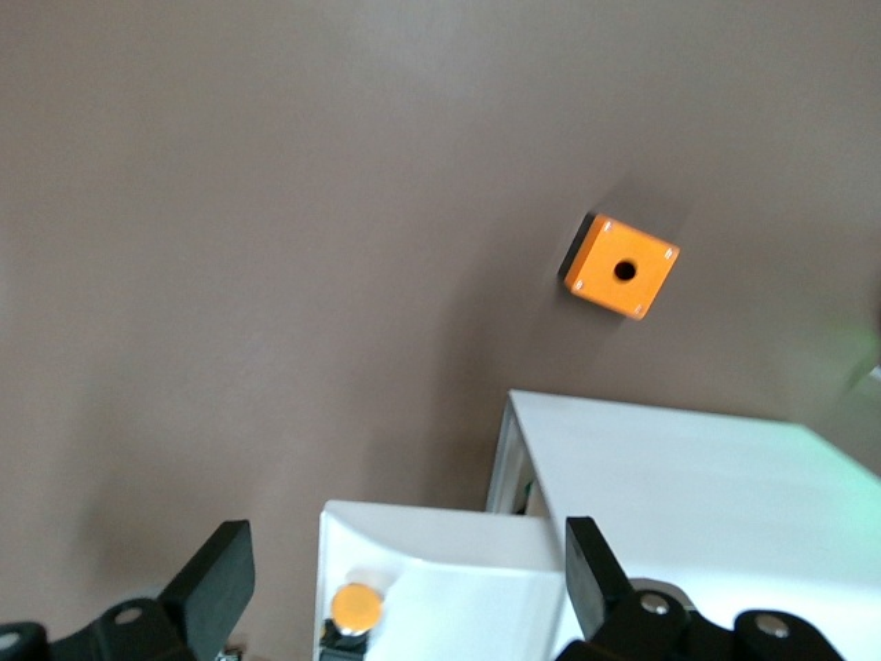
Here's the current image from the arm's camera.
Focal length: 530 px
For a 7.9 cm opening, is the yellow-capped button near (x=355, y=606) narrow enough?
Yes.
